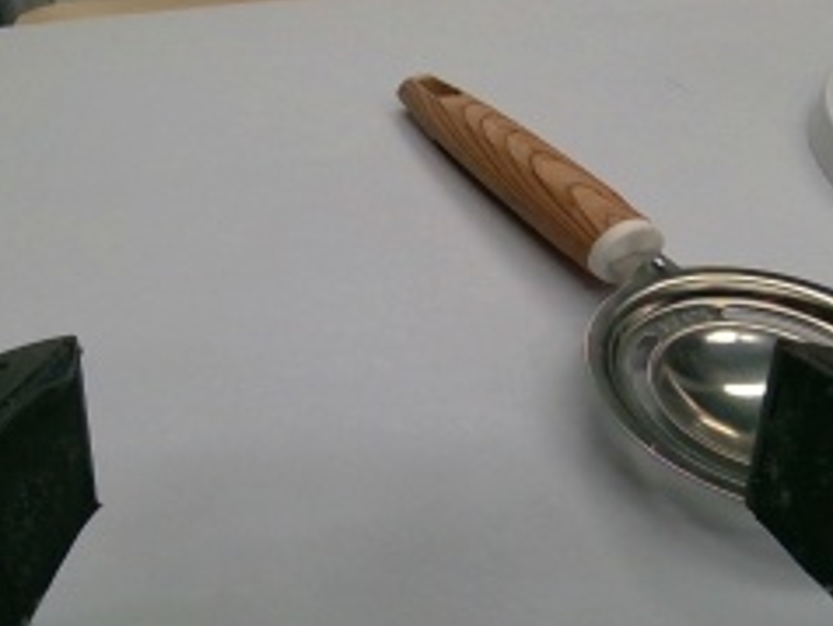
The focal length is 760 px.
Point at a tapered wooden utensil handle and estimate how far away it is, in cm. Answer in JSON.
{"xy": [558, 194], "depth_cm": 19.9}
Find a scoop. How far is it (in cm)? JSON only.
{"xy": [691, 326], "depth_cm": 16.6}
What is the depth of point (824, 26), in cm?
32.6
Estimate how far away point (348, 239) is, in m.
0.22
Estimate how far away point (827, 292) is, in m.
0.17
